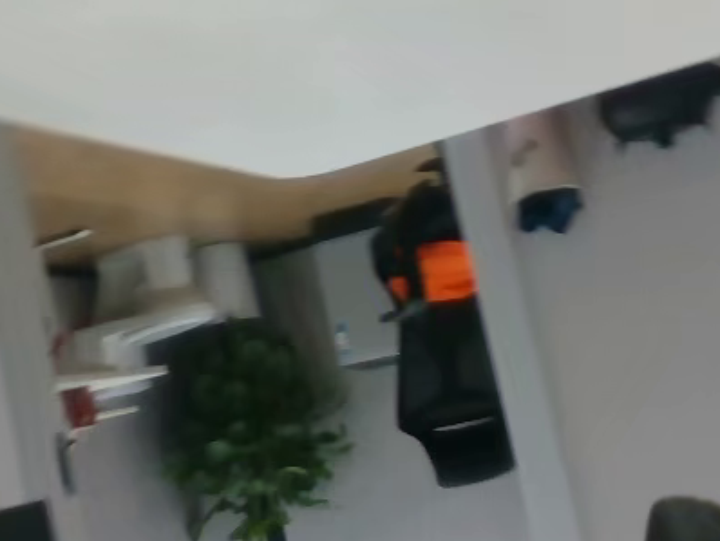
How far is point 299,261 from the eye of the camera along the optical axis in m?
4.30

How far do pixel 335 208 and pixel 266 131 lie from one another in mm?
3385

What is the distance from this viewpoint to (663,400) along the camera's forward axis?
1255mm

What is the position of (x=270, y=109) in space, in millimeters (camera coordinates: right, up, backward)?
(-35, 64, -442)

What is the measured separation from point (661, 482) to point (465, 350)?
1.56m

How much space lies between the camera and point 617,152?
1251 mm

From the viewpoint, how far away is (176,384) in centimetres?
413.3

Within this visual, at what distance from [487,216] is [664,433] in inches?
12.89

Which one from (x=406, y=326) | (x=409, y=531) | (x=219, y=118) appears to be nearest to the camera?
(x=219, y=118)

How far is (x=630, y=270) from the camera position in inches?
49.62

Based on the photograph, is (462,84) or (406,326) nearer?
(462,84)

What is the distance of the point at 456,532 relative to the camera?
3960 mm

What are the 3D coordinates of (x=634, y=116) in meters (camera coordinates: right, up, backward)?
(0.286, 0.160, -1.175)

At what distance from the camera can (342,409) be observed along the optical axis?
4187mm

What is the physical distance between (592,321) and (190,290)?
275.7 cm

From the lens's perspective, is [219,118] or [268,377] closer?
[219,118]

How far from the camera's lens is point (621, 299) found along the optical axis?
126.8cm

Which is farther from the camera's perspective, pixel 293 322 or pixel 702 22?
pixel 293 322

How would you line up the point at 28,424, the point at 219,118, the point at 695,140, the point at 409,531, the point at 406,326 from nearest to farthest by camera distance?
the point at 219,118
the point at 695,140
the point at 28,424
the point at 406,326
the point at 409,531

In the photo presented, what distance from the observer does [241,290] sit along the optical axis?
4172mm

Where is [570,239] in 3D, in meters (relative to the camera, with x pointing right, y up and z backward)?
(0.244, 0.035, -1.292)

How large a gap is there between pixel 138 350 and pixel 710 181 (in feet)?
10.21

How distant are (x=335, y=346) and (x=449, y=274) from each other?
1.53m
